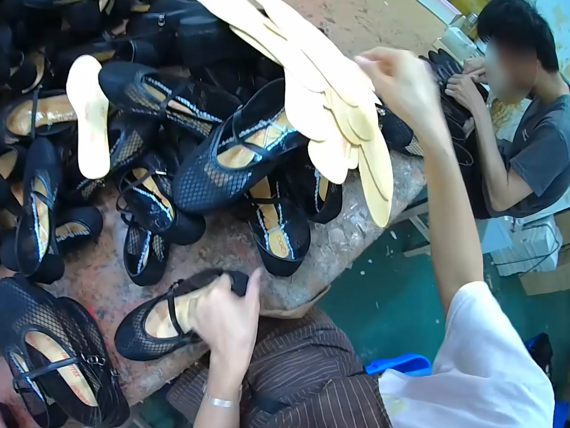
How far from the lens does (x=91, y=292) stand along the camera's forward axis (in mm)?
360

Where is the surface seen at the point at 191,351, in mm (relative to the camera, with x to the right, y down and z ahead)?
(-146, 224, 375)

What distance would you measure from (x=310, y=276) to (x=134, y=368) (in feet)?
1.124

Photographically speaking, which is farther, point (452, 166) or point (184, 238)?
point (184, 238)

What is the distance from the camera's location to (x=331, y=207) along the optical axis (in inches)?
15.64

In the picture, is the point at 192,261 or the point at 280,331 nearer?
the point at 192,261

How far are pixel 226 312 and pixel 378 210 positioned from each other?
21.6cm

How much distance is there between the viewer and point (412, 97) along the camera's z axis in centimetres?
22.7

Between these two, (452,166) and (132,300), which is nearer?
(452,166)

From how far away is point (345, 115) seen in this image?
0.322 meters

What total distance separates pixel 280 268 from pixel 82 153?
1.157ft

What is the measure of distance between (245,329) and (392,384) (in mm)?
193

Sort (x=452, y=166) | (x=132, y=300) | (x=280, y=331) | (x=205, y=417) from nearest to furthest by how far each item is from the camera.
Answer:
1. (x=452, y=166)
2. (x=205, y=417)
3. (x=132, y=300)
4. (x=280, y=331)

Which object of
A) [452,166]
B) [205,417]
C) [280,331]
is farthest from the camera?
[280,331]

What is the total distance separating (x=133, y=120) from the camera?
366mm

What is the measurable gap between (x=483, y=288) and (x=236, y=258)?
36.1 centimetres

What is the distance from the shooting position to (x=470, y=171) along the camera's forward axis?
2.254 ft

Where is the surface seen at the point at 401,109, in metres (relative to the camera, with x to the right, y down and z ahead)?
(0.122, -0.105, 0.242)

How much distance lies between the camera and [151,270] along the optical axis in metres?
0.365

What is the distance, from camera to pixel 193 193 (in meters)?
0.321

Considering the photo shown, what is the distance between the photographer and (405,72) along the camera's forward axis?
233mm

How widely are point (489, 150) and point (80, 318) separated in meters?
0.953

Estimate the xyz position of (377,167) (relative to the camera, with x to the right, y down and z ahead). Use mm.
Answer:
(122, -60, 334)
